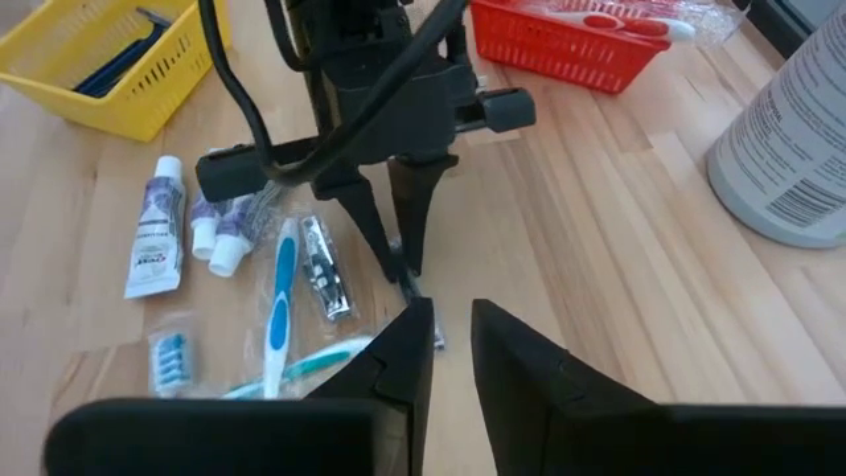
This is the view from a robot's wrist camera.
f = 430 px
(1) If the photo were mistakenly rotated 180 degrees and then flipped left-to-right, which side of centre would the yellow basket at (74, 33) be on, right or left?
A. right B. left
Solution: B.
(2) After a quarter turn to the right, which edge would the toothbrush at (278, 337) be closer to, the bottom or top?
A. top B. bottom
Solution: A.
(3) Which answer, right or left, is the mistaken side of the gripper where the toothbrush at (278, 337) sits in the camera view?
A. left B. right
Solution: B.
